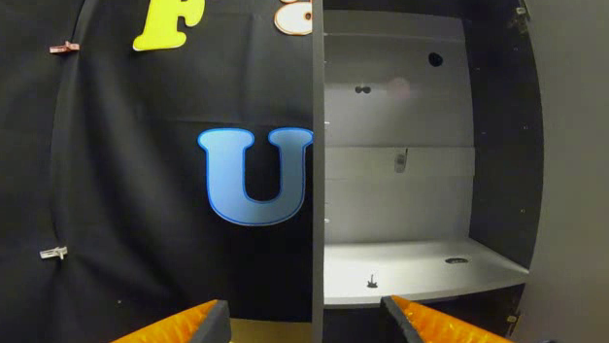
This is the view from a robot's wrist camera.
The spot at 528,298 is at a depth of 15 inches.
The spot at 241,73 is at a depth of 32 inches.
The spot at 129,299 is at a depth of 33 inches.
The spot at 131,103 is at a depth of 32 inches.
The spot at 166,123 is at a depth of 32 inches.
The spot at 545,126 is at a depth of 15 inches.
